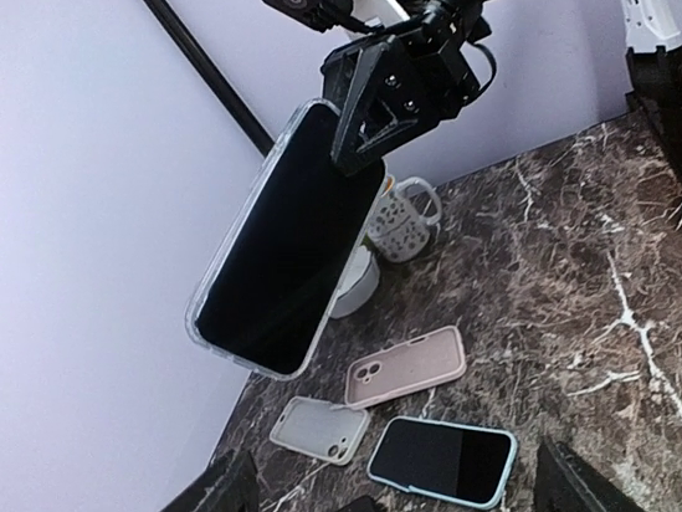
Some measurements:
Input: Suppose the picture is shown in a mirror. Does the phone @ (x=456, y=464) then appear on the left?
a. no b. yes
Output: b
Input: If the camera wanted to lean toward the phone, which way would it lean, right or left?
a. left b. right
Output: b
